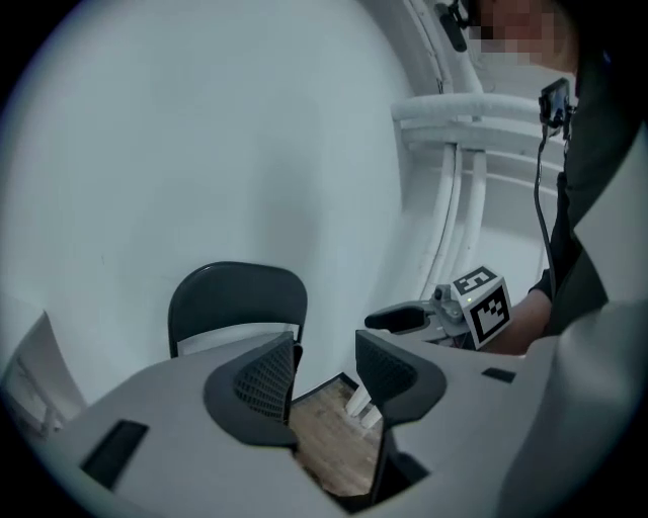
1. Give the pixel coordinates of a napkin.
not in view
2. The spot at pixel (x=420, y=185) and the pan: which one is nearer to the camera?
can't see any pan
